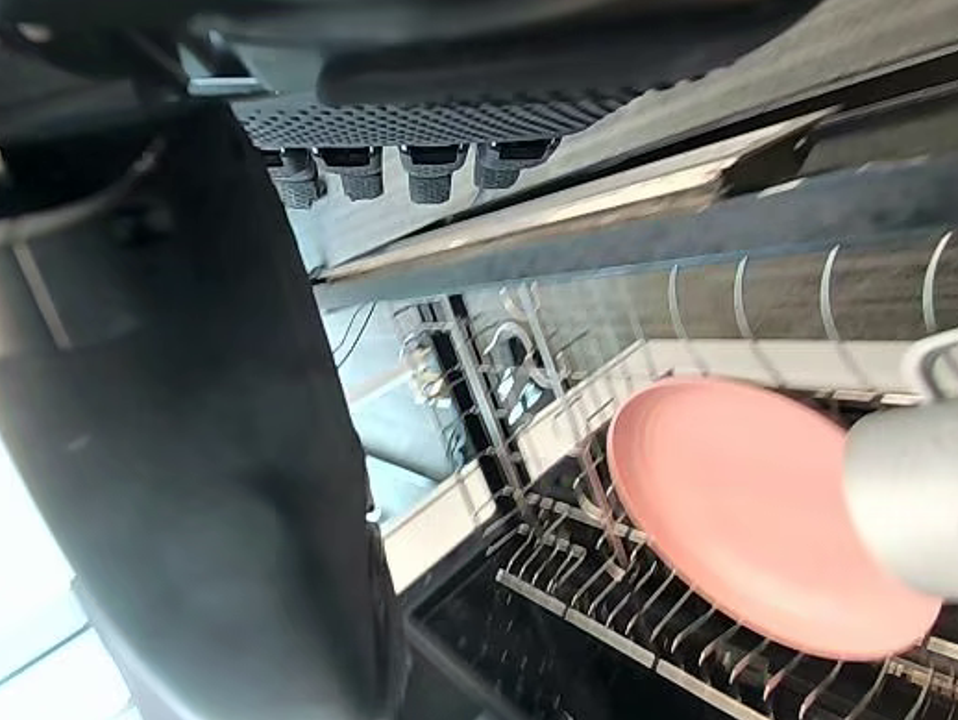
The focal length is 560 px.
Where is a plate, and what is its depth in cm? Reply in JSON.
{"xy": [724, 467], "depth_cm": 38.0}
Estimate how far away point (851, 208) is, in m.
0.12
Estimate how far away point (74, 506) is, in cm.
5.6
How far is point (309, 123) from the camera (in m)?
0.08
